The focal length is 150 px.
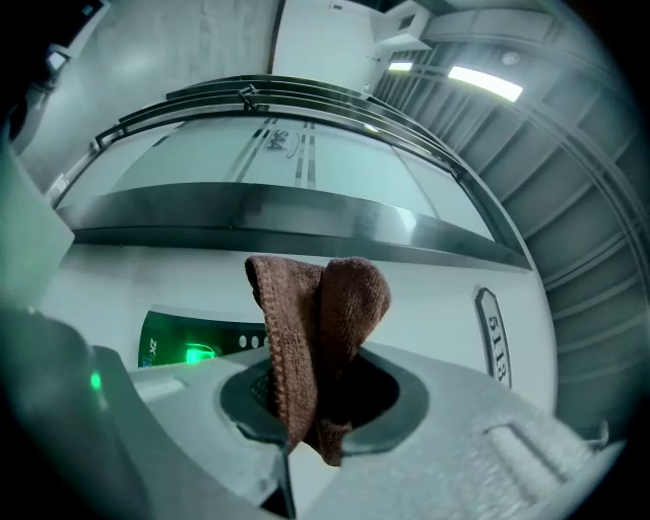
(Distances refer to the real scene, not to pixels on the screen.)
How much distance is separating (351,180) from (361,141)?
1.321 ft

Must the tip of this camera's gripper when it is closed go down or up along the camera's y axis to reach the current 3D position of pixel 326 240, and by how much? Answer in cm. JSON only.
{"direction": "up", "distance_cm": 7.3}

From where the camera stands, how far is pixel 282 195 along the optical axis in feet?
0.593

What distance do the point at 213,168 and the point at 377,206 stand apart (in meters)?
0.405

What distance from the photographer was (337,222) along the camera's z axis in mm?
178

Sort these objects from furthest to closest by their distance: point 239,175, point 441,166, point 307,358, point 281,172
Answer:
point 441,166, point 281,172, point 239,175, point 307,358

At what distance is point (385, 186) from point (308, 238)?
15.74 inches

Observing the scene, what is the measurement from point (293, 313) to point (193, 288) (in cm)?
13.3

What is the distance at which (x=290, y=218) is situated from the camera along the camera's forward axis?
16.3cm

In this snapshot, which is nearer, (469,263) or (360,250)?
(360,250)

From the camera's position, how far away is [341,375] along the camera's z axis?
2.60 inches

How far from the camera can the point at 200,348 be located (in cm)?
8.1

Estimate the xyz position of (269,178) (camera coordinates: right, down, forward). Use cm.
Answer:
(-13.4, -19.0, 32.8)

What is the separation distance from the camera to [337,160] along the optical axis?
447mm

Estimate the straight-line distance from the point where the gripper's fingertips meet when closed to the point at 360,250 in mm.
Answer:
116

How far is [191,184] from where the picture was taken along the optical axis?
157mm

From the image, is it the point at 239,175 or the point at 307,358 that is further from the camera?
the point at 239,175

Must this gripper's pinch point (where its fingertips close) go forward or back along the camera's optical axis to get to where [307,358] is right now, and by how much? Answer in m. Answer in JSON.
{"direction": "back", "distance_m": 0.040}

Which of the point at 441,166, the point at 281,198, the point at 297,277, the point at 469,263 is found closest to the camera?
the point at 297,277

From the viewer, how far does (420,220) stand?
23.9cm

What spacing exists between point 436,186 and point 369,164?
381 millimetres

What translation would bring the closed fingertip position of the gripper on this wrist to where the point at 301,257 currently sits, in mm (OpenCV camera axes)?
(-23, -54, 76)

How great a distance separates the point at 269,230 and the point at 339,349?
0.415 ft

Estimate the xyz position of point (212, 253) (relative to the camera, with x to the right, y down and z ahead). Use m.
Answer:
(-0.130, -0.006, 0.154)

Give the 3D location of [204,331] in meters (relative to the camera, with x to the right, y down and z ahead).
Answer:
(-0.089, 0.054, 0.089)

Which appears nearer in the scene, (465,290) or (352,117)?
(465,290)

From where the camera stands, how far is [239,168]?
32.6 cm
